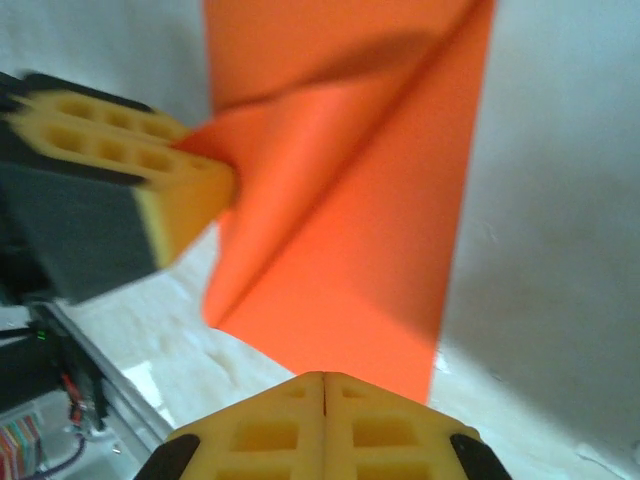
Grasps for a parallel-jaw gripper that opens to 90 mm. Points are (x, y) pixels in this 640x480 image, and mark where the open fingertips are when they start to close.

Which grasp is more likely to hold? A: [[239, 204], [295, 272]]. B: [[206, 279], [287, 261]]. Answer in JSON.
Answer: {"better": "A", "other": "slips"}

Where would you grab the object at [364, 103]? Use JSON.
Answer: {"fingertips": [[241, 183], [301, 274]]}

